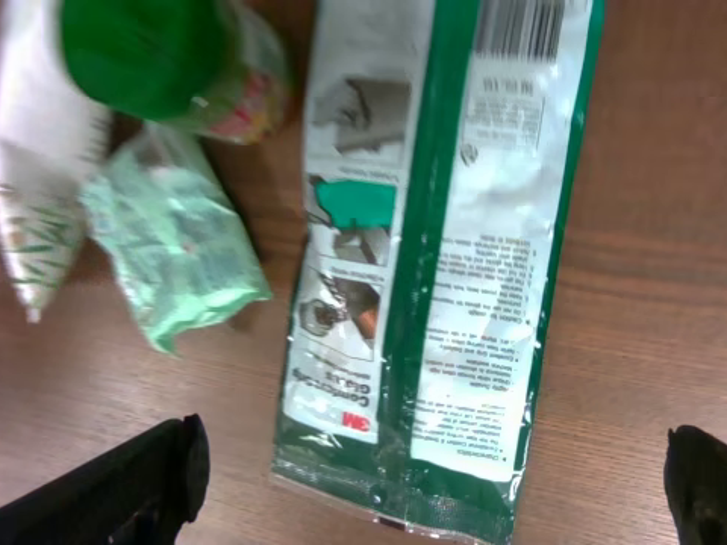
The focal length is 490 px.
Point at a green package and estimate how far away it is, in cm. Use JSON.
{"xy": [164, 220], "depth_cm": 26.0}
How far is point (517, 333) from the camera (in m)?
0.228
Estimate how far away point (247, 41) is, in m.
0.217
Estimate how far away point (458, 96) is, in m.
0.223
